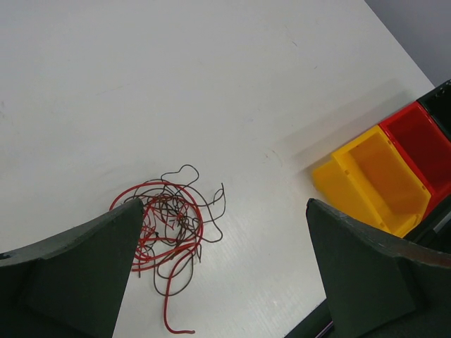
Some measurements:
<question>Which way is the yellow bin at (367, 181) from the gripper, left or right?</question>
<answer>Right.</answer>
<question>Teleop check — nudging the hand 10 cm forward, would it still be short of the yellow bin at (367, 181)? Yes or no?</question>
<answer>Yes.</answer>
